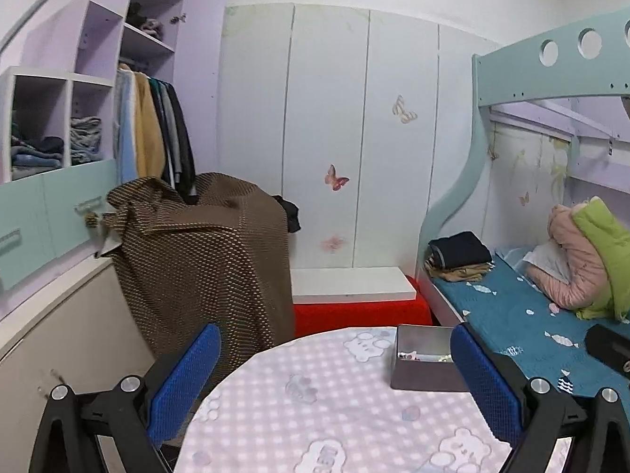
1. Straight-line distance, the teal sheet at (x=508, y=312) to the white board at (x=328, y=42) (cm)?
156.1
